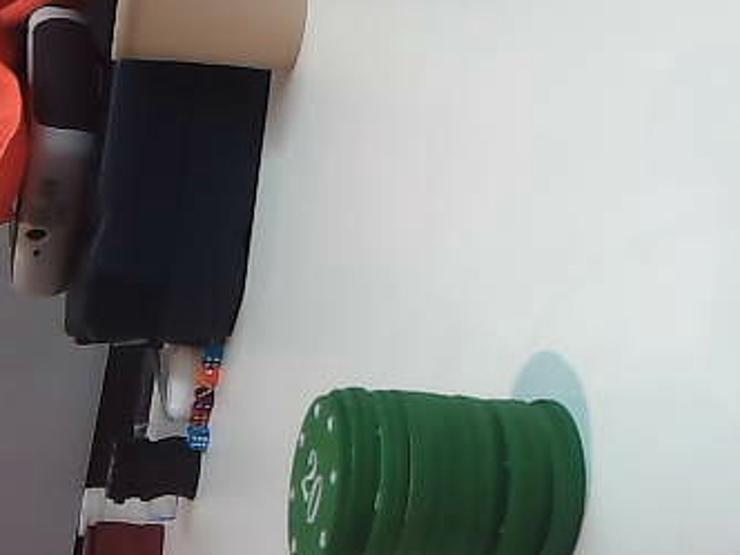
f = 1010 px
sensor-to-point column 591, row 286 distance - 22.2 centimetres
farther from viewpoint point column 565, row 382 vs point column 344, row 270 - Point column 344, row 270
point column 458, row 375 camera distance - 29.0 centimetres
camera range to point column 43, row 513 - 233.2 centimetres
